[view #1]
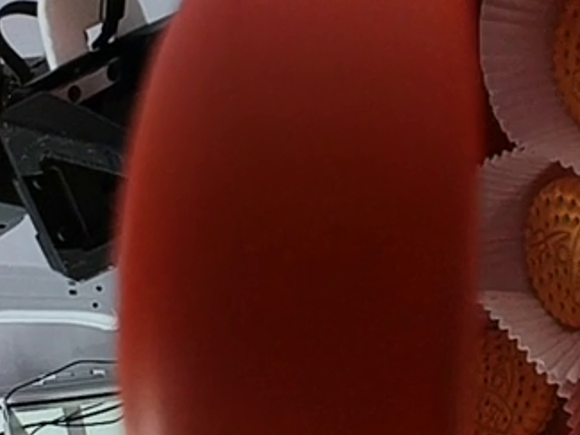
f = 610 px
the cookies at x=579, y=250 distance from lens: 17.4 cm
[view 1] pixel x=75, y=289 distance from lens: 60.5 cm
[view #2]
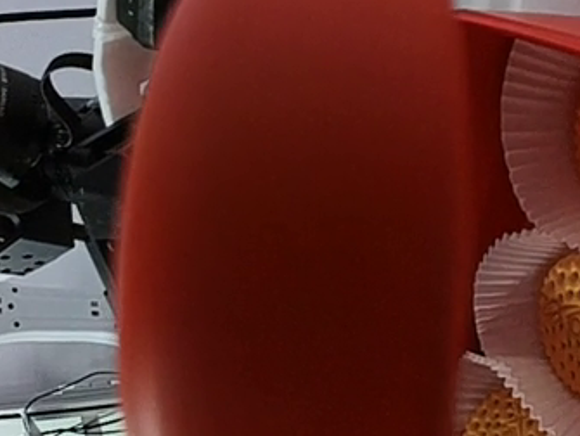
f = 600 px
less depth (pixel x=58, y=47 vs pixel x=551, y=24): pixel x=551, y=24
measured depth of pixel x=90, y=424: 93.7 cm
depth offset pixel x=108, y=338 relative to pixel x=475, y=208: 40.7 cm
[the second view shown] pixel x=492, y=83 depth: 18.1 cm
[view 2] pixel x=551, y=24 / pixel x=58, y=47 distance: 70.6 cm
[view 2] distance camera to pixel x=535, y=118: 17.6 cm
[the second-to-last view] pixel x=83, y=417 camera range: 94.0 cm
